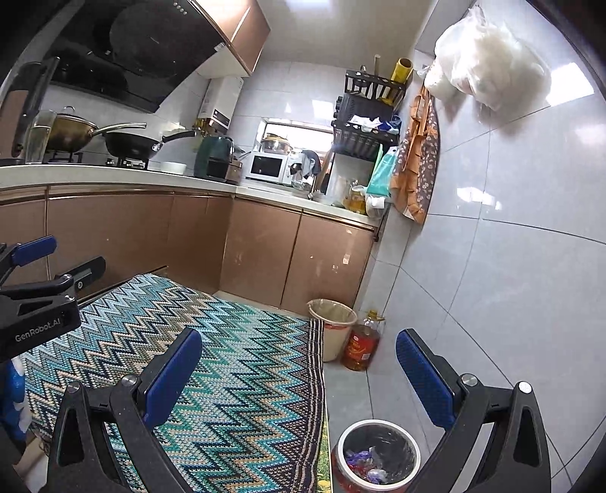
**Pixel <267, 335> is how far from the camera (inches)? Round it. Use a full sentence.**
From where the picture was taken, pixel <267, 335> is about 22 in away.

**Find the distance between pixel <440, 371> and the camera. I need it in inches. Round it. Use a full sentence.**
Pixel <440, 371> is at a depth of 3 in.

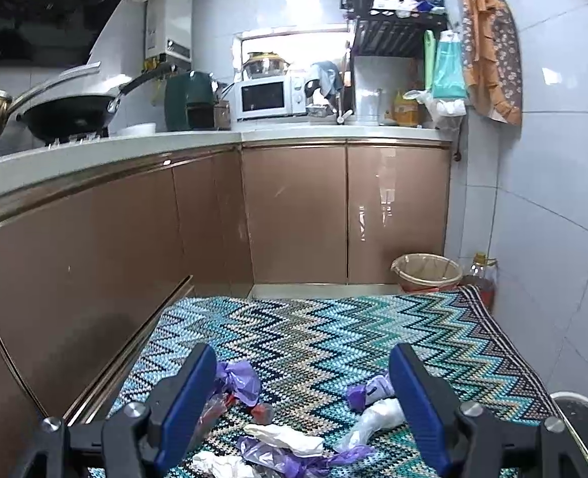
**Pixel <296, 42> is how far from the camera (inches)? Round it. Use a full sentence.**
From where the picture was taken, pixel <296, 42> is about 67 in away.

**Find the distance between pixel <394, 268> and the camera. I need it in inches. Round it. Use a full sentence.**
Pixel <394, 268> is at a depth of 45 in.

